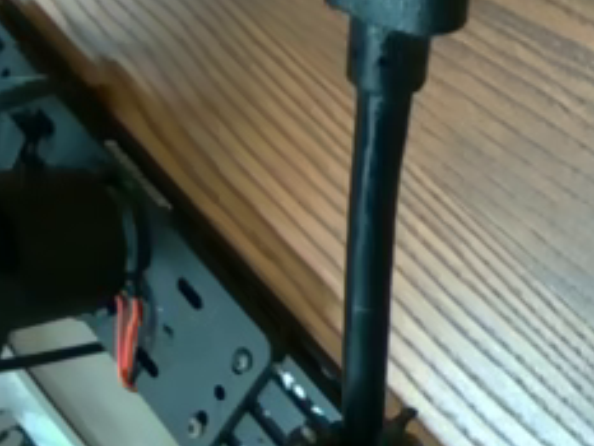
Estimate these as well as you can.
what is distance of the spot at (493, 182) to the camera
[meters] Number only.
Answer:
0.285
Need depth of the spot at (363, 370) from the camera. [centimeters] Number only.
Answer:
9.2
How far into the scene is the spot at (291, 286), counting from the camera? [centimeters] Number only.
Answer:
34.2
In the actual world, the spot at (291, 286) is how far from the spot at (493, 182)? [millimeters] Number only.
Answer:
99
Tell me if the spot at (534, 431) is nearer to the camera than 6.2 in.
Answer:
No.
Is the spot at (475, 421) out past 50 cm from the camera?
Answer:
No.
